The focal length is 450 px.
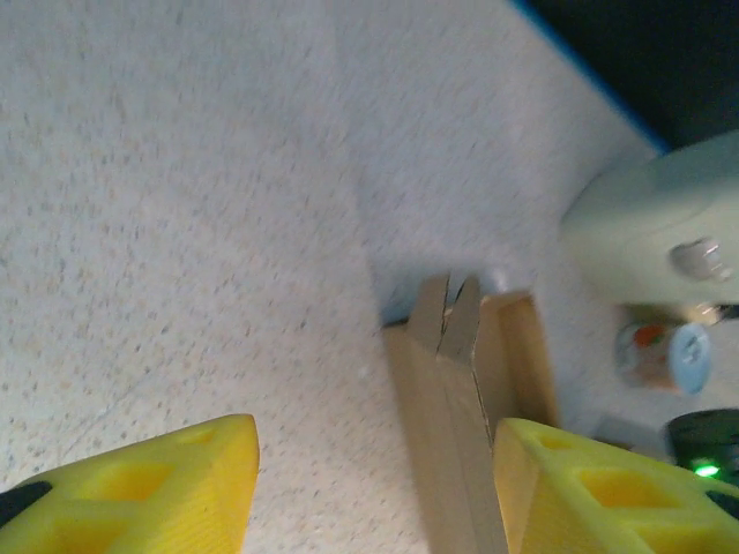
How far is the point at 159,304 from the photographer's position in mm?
292

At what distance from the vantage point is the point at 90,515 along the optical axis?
0.189ft

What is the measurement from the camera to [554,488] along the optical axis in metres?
0.064

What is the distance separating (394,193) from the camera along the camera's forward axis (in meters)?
0.387

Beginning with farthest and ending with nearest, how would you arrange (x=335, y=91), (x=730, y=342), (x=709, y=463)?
1. (x=730, y=342)
2. (x=335, y=91)
3. (x=709, y=463)

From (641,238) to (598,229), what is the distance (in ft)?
0.140

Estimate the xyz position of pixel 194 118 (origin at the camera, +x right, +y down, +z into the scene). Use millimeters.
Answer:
(-122, -111, 313)

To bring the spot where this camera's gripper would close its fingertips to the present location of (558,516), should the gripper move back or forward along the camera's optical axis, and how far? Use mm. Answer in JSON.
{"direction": "back", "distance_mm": 31}

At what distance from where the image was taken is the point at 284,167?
341mm

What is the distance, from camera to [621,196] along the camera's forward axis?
44.0cm

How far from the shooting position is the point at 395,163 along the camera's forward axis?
15.34 inches

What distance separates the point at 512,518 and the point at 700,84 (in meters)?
0.637

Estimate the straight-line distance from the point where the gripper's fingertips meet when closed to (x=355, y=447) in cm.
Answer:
27.5

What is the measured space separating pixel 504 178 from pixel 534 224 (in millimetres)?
59

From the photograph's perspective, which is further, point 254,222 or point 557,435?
point 254,222

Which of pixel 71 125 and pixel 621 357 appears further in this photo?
pixel 621 357

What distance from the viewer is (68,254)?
0.270 meters

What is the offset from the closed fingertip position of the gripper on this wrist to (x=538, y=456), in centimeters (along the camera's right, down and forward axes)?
(2.6, -0.5, -2.1)

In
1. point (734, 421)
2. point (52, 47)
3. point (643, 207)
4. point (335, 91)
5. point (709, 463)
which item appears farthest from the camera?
point (643, 207)

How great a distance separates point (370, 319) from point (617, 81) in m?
0.461

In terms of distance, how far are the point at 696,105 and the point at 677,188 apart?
0.256m

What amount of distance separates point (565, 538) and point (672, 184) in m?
0.430

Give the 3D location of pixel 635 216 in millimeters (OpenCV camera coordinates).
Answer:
(246, -55, 412)

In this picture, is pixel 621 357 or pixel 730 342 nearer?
pixel 621 357

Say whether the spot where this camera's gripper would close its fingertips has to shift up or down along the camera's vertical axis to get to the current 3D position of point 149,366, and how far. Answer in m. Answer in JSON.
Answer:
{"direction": "down", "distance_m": 0.023}

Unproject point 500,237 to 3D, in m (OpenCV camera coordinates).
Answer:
(0.129, -0.039, 0.442)

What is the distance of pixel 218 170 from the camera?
31.7 cm
